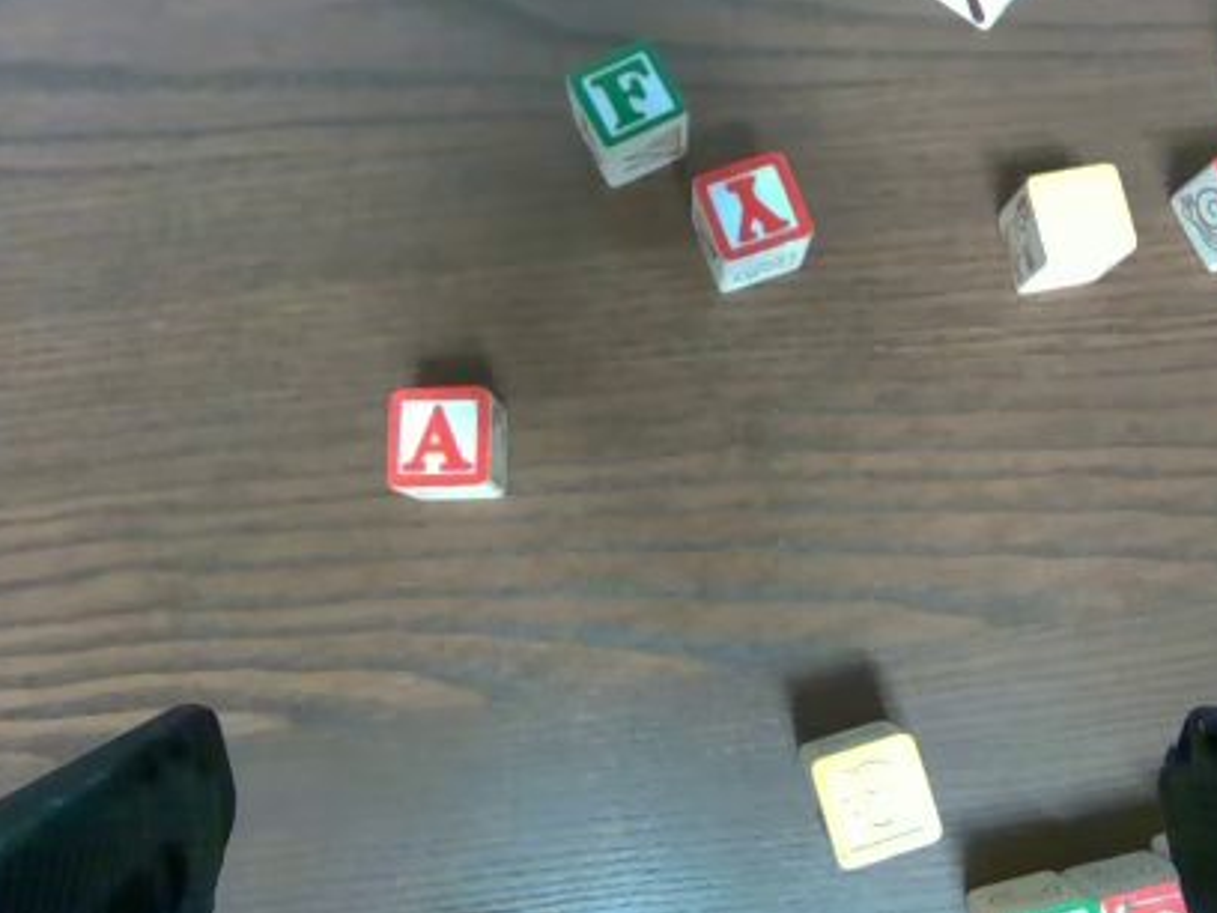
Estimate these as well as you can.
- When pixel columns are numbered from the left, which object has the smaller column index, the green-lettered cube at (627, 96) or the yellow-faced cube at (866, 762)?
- the green-lettered cube
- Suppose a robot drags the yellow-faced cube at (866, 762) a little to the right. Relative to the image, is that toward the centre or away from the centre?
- away from the centre
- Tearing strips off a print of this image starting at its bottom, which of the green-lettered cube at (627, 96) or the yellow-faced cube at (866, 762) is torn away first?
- the yellow-faced cube
